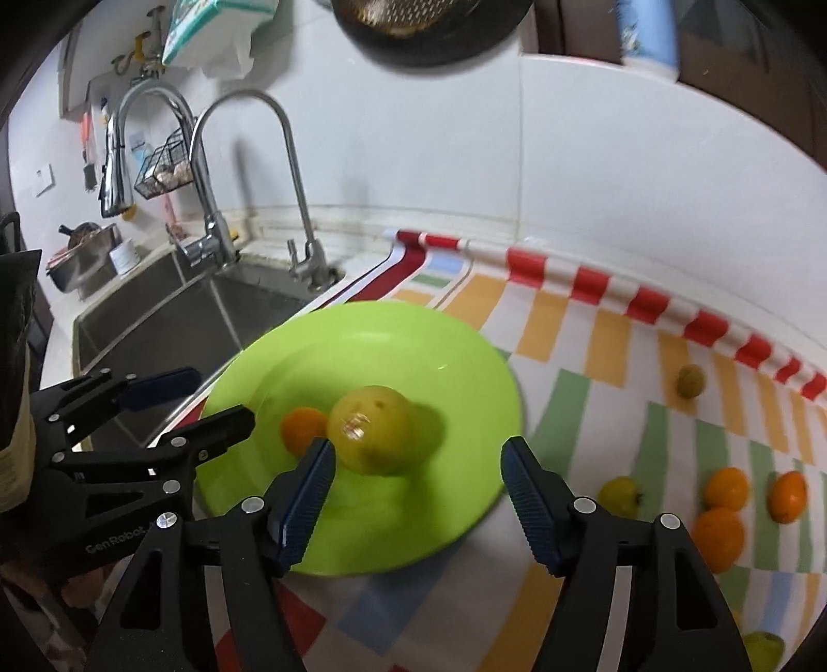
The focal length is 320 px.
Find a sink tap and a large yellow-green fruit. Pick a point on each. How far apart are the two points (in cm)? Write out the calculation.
Sink tap: at (314, 269), depth ≈ 36.5 cm
Large yellow-green fruit: at (371, 421), depth ≈ 15.1 cm
Gap in the image plane ≈ 17.2 cm
Depth gap = 36.5 - 15.1 = 21.4 cm
Distance = sqrt(gap in the image plane^2 + depth gap^2) = sqrt(17.2^2 + 21.4^2) = 27.5 cm
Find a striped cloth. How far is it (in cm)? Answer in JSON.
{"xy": [595, 348], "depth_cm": 24.5}
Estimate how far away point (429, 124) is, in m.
0.28
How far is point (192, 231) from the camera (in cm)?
70.6
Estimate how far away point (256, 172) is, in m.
0.45
